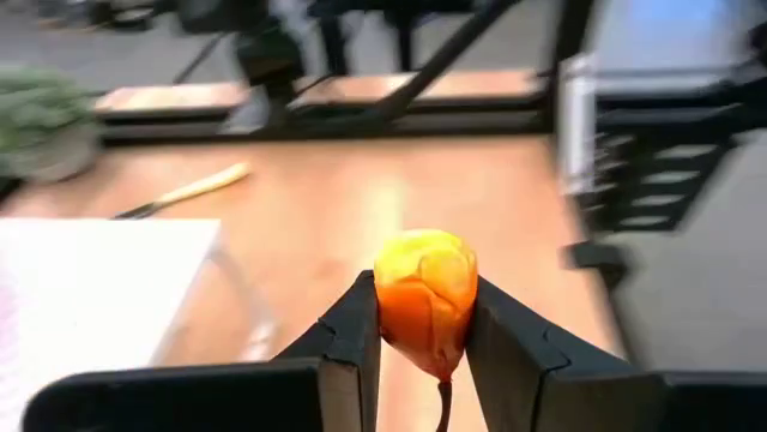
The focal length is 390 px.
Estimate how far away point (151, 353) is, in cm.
19.9
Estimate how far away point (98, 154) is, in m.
0.584
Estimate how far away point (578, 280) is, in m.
0.362
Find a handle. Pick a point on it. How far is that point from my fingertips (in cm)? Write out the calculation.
Where the fingertips would meet: pixel (422, 287), depth ≈ 11.0 cm
Handle: pixel (222, 179), depth ≈ 49.9 cm
Ahead = object depth - fingertip depth = 49.9 - 11.0 = 38.9 cm
Right of the fingertips ≈ -22.2 cm
Down from the fingertips ≈ -7.0 cm
Distance = √(ahead² + right² + down²) = √(38.9² + (-22.2)² + (-7.0)²) = 45.3 cm
